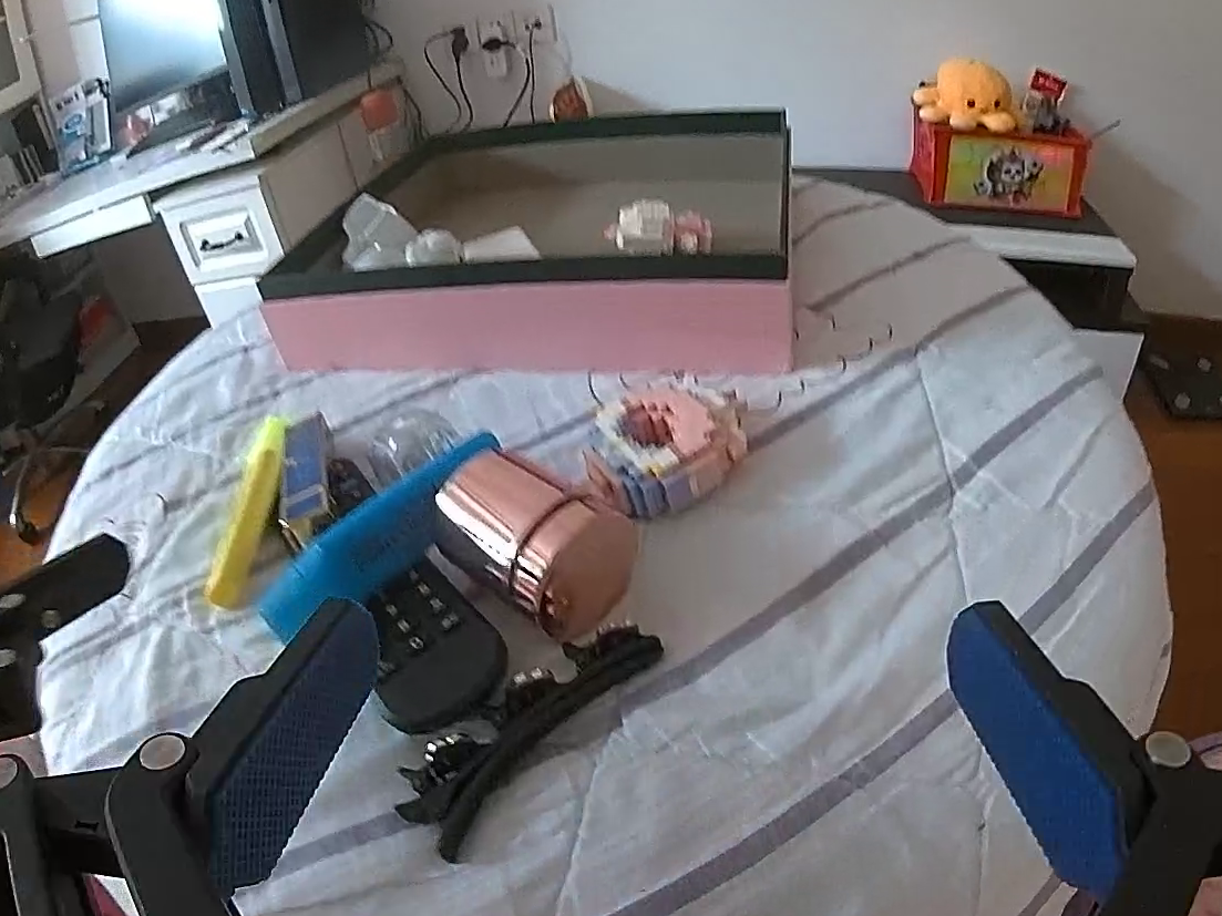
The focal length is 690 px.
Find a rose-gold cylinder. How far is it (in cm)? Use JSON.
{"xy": [557, 552], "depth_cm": 18.8}
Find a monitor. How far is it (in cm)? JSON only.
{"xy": [157, 21], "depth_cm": 110.5}
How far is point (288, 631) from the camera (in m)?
0.181
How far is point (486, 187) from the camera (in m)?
0.507
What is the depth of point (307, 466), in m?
0.247
